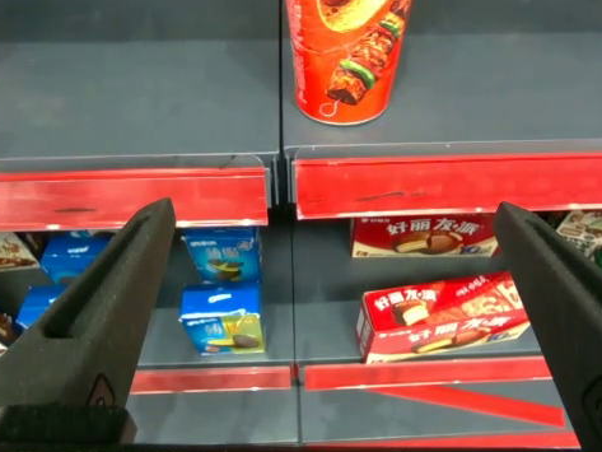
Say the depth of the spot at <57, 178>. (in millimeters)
267 millimeters
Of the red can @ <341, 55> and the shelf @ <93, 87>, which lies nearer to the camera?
the red can
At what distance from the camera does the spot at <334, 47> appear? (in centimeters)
24.7 centimeters
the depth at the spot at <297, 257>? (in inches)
27.2 inches
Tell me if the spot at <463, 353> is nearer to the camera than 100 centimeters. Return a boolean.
true
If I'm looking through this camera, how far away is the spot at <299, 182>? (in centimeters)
28.2 centimeters
